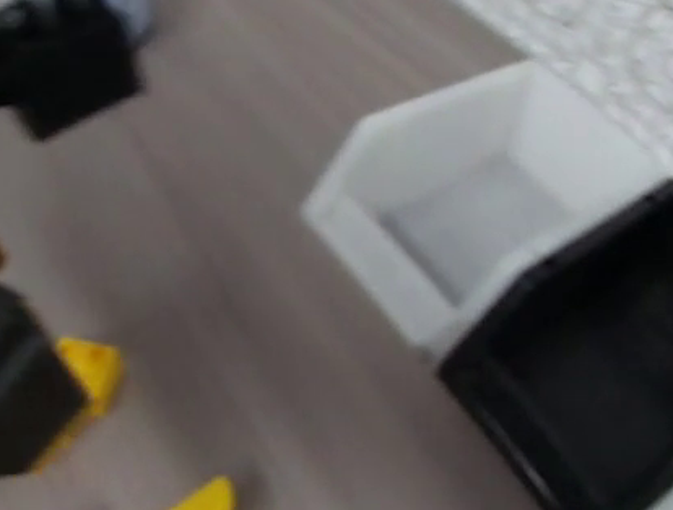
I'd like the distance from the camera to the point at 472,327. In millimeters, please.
approximately 317 millimeters
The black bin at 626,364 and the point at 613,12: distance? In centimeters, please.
approximately 29.9 centimeters
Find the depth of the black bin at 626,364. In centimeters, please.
approximately 36.7 centimeters
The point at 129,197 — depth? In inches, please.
approximately 16.8 inches
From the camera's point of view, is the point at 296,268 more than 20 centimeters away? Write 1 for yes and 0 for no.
1
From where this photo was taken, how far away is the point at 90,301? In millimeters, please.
approximately 373 millimeters
